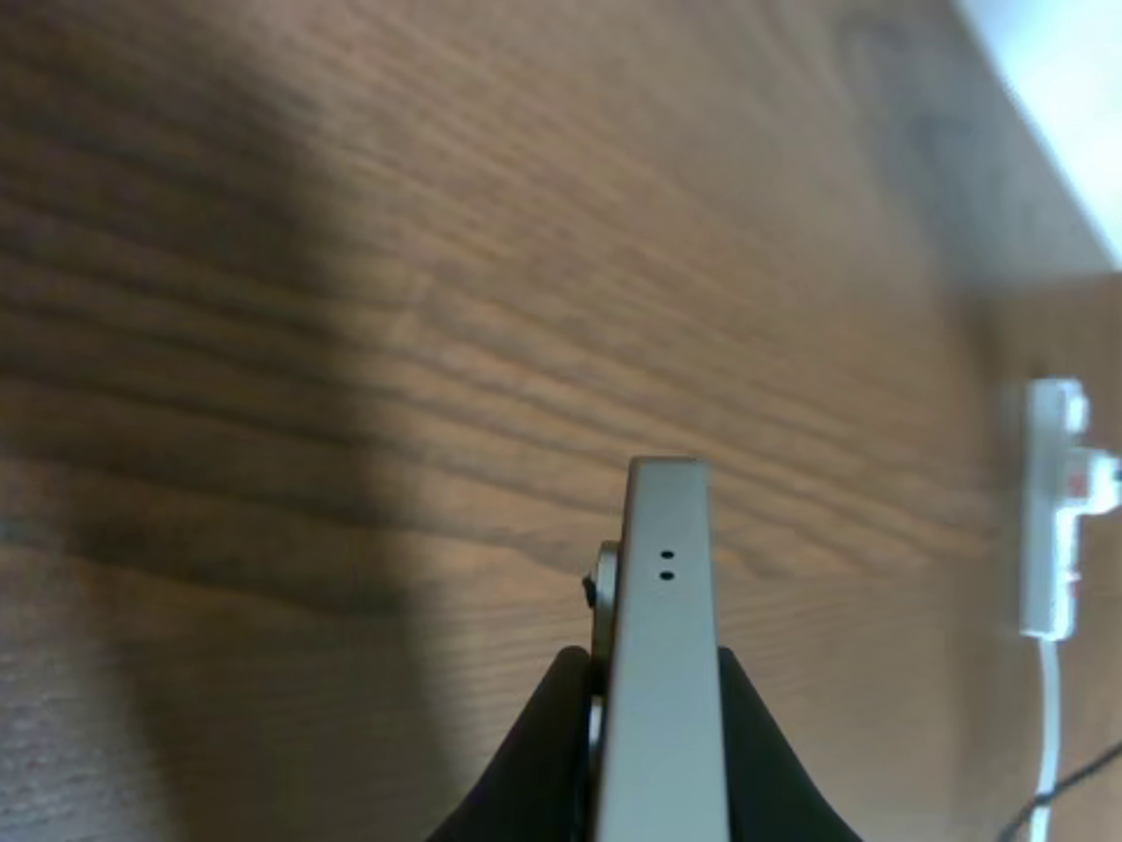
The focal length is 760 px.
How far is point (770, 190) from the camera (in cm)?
30.6
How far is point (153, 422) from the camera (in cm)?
14.0
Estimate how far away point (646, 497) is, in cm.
8.1
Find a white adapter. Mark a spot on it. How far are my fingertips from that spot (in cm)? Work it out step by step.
Where the fingertips would meet: pixel (644, 690), depth ≈ 9.5 cm
White adapter: pixel (1074, 482), depth ≈ 57.5 cm
Ahead = object depth - fingertip depth = 57.5 - 9.5 = 48.0 cm
Right of the fingertips ≈ 32.2 cm
Down from the fingertips ≈ 1.3 cm
Straight-line distance = sqrt(ahead^2 + right^2 + down^2) = sqrt(48.0^2 + 32.2^2 + 1.3^2) = 57.8 cm
